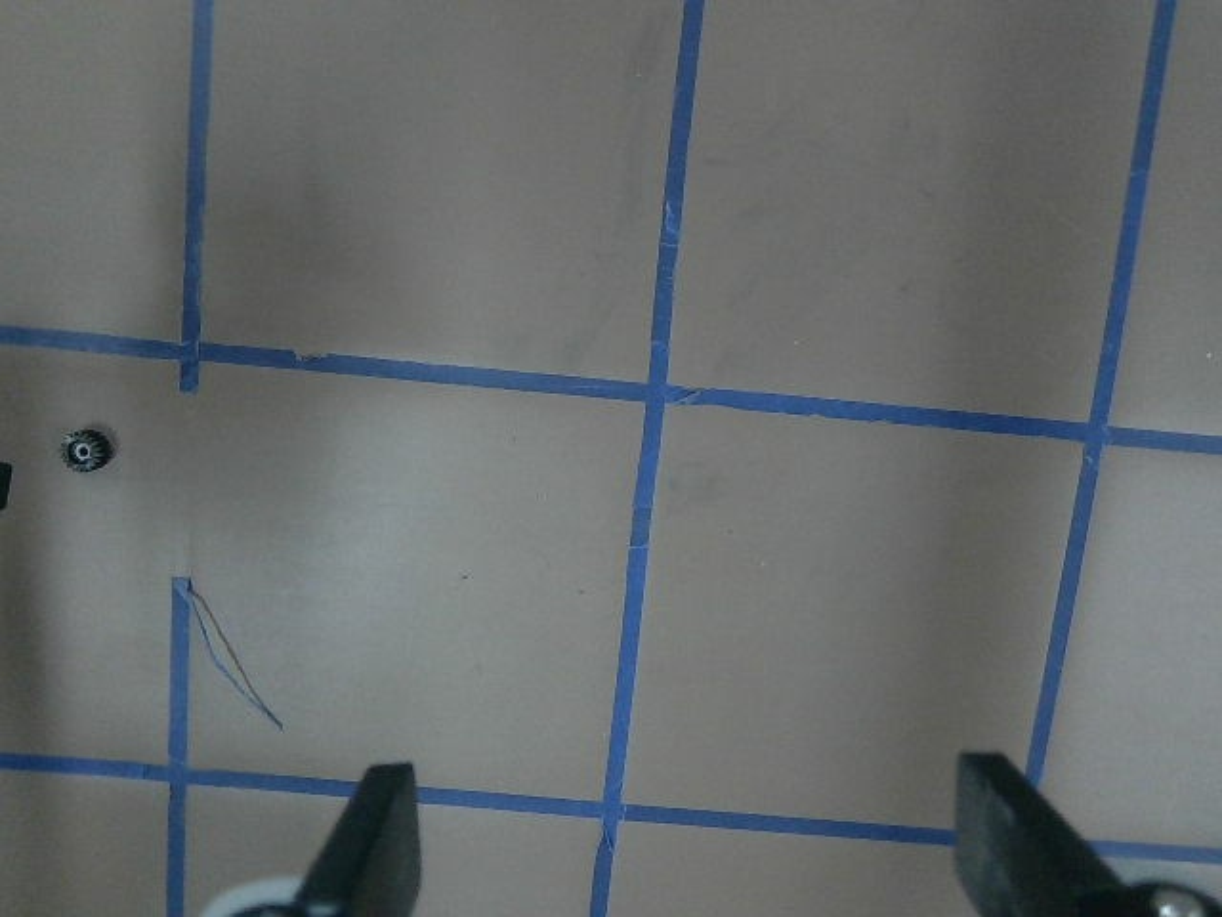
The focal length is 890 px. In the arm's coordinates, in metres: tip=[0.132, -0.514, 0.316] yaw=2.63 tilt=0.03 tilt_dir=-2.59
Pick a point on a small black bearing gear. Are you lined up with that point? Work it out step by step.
Small black bearing gear: at (86, 449)
Where the gripper would land: (629, 516)
Gap right in the image ≈ -0.286 m
Gap up in the image ≈ 0.044 m
Image right, in the arm's axes = (cos(yaw), sin(yaw)) = (cos(2.63), sin(2.63)) = (-0.872, 0.490)
Image up, in the arm's axes = (-sin(yaw), cos(yaw)) = (-0.490, -0.872)
Move = gap right · image right + gap up · image up = -0.286 · (-0.872, 0.490) + 0.044 · (-0.490, -0.872) = (0.228, -0.179) m
New position = tip + move = (0.132, -0.514) + (0.228, -0.179) = (0.360, -0.693) m
Distance to move = √(0.228² + (-0.179)²) = 0.290 m
Lined up (within 0.02 m)? 0.290 ≥ 0.02, so no
